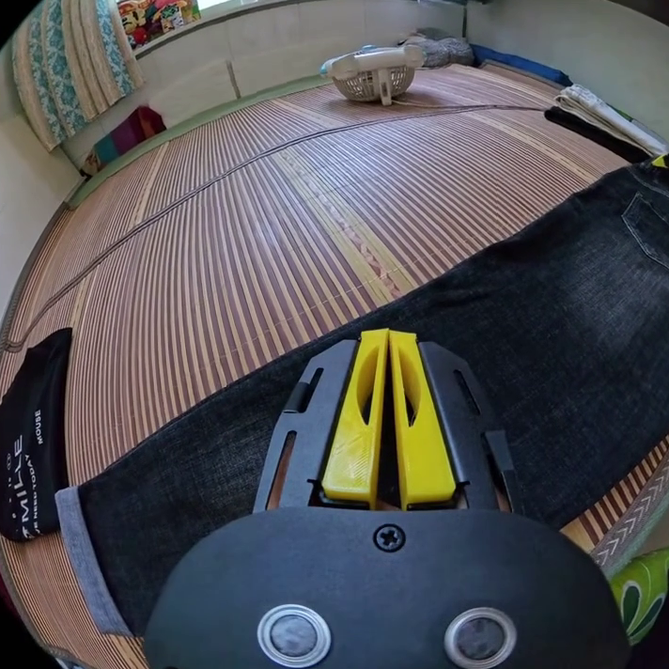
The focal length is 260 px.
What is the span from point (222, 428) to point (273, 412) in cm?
6.1

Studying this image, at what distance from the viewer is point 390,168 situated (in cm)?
46.2

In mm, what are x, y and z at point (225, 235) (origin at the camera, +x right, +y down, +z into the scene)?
(-201, -175, 446)

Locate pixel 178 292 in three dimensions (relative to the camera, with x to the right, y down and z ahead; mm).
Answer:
(-262, -67, 403)

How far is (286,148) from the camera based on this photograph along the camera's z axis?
23.84 inches

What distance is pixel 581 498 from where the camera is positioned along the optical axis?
6.18 inches

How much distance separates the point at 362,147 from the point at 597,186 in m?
0.550

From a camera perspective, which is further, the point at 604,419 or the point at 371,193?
the point at 371,193

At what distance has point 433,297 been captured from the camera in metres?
0.281

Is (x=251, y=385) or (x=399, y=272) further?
(x=399, y=272)

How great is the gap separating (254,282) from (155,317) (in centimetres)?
19.4

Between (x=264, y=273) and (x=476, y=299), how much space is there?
285mm

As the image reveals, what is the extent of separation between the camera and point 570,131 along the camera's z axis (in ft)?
1.709

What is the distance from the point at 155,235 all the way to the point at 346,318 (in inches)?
21.95

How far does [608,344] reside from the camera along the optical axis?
0.216m

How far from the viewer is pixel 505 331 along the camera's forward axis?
0.253m

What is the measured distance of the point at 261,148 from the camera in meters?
0.650

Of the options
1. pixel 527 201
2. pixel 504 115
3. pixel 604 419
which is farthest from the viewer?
pixel 504 115

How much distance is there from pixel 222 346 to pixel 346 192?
1.085 feet

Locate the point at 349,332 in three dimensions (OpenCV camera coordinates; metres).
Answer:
(0.014, -0.002, 0.269)

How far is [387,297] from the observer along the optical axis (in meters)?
0.312

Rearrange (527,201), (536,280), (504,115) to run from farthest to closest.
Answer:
(504,115) > (527,201) > (536,280)

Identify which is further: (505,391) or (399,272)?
(399,272)
